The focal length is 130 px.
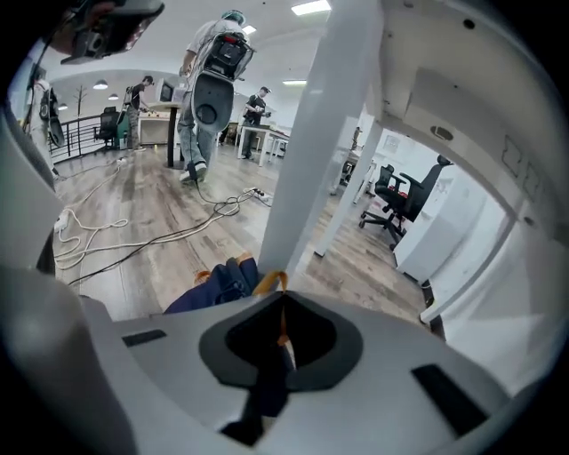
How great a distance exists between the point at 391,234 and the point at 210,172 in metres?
2.11

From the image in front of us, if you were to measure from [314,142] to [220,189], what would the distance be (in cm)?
116.9

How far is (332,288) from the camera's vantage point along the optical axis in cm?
53.9

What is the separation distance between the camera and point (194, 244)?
0.52m

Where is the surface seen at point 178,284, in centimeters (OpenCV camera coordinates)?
(-35.4, 19.9, 35.7)

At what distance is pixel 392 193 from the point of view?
998 millimetres

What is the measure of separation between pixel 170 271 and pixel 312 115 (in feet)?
1.90

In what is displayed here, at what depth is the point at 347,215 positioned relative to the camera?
1468 millimetres

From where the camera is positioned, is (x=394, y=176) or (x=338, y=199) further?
(x=338, y=199)

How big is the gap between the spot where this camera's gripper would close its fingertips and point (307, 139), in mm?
134

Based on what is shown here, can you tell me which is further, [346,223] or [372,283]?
[346,223]

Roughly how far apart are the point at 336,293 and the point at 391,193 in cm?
106.4

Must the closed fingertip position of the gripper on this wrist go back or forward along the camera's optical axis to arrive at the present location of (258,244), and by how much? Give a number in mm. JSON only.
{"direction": "forward", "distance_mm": 544}

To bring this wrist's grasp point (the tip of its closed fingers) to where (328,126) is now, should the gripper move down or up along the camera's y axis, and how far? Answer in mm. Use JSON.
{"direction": "up", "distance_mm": 135}

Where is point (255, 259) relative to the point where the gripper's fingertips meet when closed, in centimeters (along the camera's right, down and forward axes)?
(-11.8, 9.4, 46.1)

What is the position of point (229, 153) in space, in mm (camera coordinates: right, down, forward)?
(-1505, -2000, 3302)

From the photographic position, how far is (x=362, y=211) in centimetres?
183.9

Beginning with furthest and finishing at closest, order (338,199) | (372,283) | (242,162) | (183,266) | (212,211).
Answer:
(242,162) → (338,199) → (212,211) → (372,283) → (183,266)

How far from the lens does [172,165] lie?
1.30m

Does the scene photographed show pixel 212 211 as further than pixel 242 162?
No

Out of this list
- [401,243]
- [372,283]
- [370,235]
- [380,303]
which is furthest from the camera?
[370,235]

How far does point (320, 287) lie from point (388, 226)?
118.6 cm

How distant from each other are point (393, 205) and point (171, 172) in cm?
230.2

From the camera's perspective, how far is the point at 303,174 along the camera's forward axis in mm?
121

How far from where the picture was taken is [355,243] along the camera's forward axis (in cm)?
94.0

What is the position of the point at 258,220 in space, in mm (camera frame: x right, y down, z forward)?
(-164, -29, 838)

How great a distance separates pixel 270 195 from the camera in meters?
1.31
